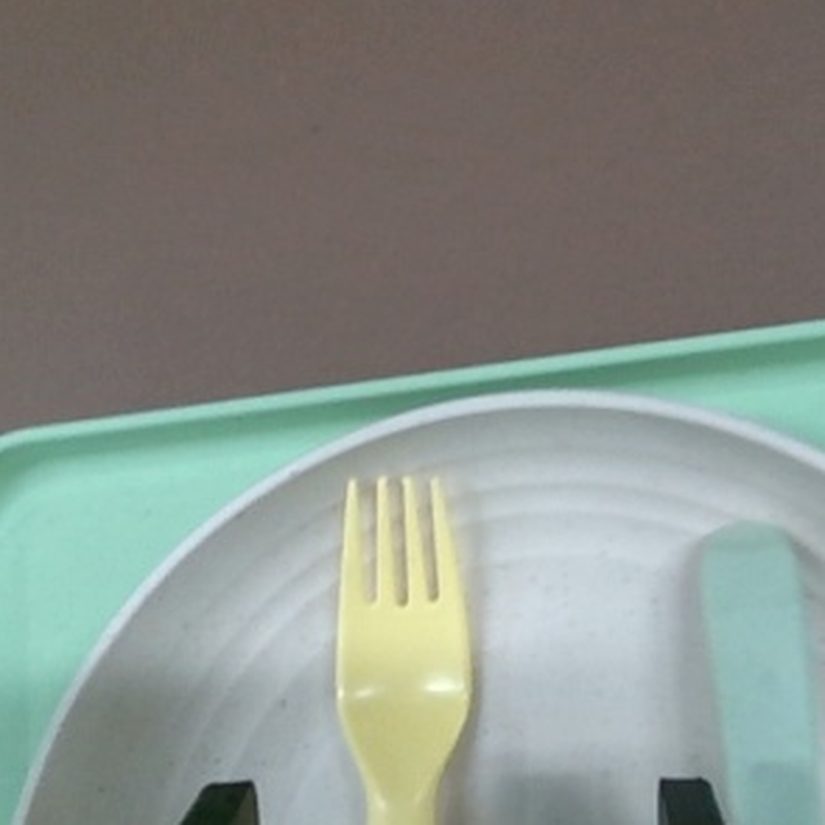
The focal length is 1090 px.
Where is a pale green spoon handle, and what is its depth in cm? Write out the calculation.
Location: (759, 683)
Edge pixels: (717, 712), (812, 704)
Size in the image = √((812 - 717)² + (712 - 704)²) = 95 px
Actual size ≈ 1.6 cm
Distance from the camera = focal length · actual size / size in the image = 1090 · 1.6 / 95 = 18.4 cm
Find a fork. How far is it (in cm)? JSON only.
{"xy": [404, 683], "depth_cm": 20.2}
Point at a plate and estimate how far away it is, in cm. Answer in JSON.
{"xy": [583, 571], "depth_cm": 20.7}
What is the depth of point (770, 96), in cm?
22.6
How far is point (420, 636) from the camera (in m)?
0.203
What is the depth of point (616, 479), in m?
0.203
